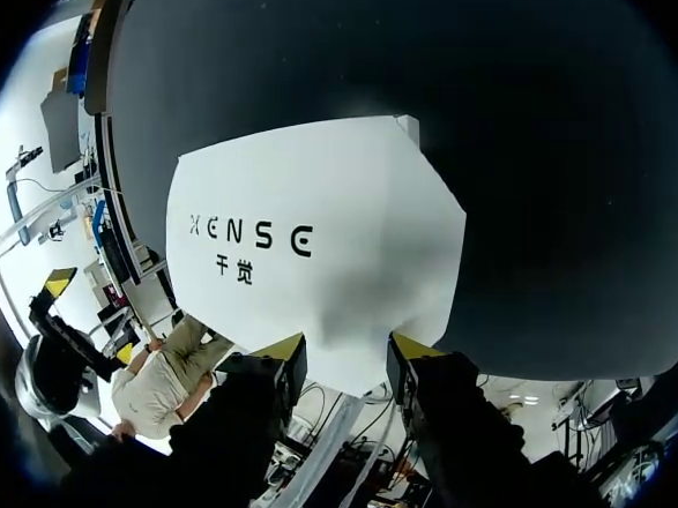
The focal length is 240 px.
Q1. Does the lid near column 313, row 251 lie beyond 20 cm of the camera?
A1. no

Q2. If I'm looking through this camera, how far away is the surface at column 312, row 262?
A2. 13.1 cm

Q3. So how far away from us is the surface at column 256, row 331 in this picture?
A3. 16.4 cm

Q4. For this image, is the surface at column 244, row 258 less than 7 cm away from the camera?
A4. no

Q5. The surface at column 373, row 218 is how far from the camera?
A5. 11.3 cm

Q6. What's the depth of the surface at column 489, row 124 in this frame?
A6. 10.0 cm

